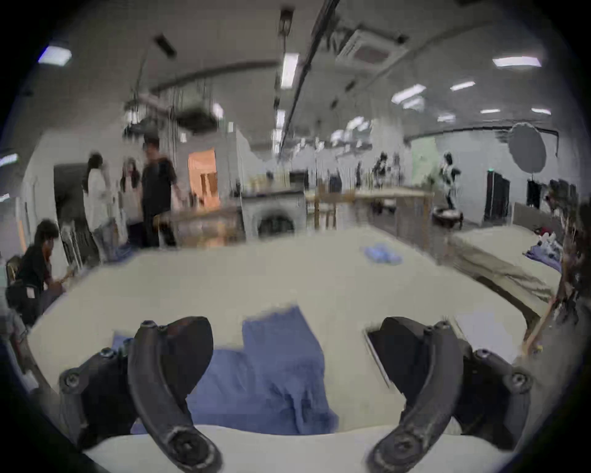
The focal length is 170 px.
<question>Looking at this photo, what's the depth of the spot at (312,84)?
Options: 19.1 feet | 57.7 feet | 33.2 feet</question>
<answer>19.1 feet</answer>
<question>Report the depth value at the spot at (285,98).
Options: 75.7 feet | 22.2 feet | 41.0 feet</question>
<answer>22.2 feet</answer>
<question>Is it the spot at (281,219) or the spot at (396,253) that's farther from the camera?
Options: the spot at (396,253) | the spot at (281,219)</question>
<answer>the spot at (281,219)</answer>
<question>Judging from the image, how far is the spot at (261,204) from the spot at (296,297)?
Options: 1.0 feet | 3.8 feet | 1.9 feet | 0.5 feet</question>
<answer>3.8 feet</answer>
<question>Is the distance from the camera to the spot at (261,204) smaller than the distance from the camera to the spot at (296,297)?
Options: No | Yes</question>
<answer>No</answer>
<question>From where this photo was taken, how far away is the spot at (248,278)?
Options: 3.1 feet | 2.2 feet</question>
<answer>2.2 feet</answer>
